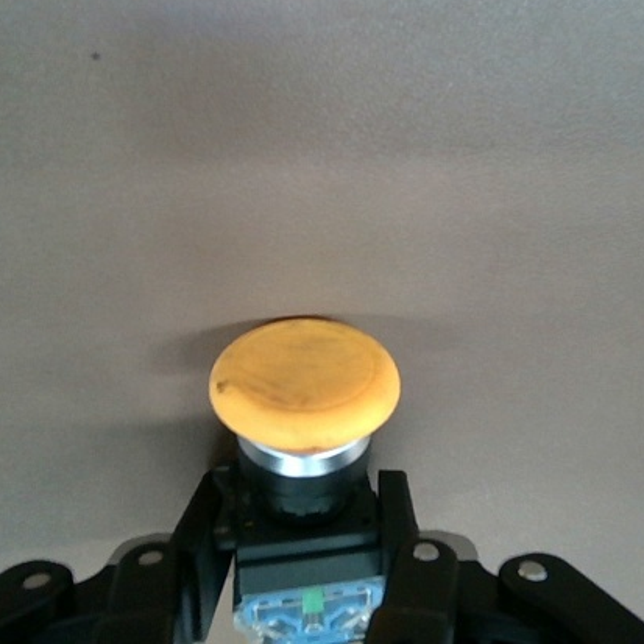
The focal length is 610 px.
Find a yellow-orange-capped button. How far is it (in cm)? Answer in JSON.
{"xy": [301, 385], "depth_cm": 12.3}
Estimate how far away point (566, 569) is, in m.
0.109
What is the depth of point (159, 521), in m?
0.158
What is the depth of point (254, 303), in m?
0.136
